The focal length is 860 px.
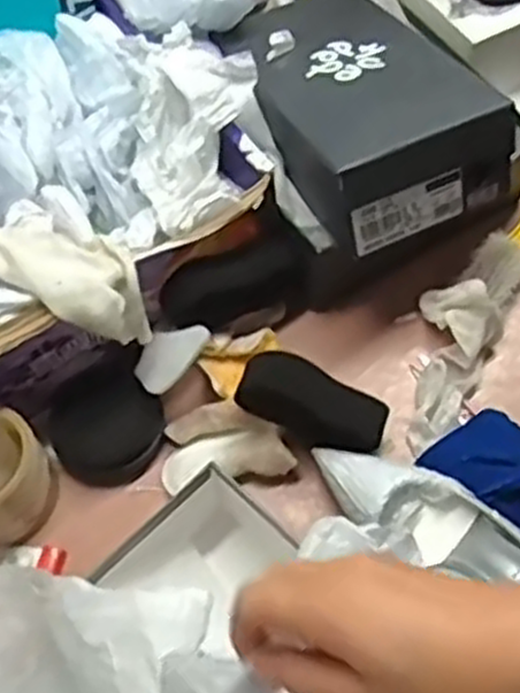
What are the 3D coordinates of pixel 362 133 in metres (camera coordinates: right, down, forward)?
(0.083, -0.170, 0.678)

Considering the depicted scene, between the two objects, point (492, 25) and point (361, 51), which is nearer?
point (361, 51)

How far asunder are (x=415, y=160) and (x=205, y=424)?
27.9 cm

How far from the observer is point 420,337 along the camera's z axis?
786 millimetres

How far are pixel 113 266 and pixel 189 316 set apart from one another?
0.431 feet

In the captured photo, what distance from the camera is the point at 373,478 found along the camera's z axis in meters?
0.671

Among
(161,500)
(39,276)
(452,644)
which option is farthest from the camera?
(161,500)

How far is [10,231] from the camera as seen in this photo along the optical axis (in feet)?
2.233

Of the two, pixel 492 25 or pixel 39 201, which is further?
pixel 492 25

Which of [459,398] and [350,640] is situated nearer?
[350,640]

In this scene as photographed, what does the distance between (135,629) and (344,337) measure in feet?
1.136

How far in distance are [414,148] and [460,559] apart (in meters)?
0.319

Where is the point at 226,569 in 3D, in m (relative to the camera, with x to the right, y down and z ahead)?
(-0.025, 0.173, 0.679)

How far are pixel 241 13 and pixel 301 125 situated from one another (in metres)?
0.158

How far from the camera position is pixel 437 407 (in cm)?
72.9

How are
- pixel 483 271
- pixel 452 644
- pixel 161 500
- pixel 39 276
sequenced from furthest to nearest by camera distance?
pixel 483 271, pixel 161 500, pixel 39 276, pixel 452 644

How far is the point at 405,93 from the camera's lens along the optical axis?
716 mm

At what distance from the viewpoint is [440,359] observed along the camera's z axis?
76.1cm

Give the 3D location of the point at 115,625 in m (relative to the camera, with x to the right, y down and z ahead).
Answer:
(-0.089, 0.173, 0.549)

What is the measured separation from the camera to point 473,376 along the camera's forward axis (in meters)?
0.765

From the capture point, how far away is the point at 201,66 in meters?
0.703

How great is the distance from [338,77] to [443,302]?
220 mm

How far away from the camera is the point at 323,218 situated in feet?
2.491
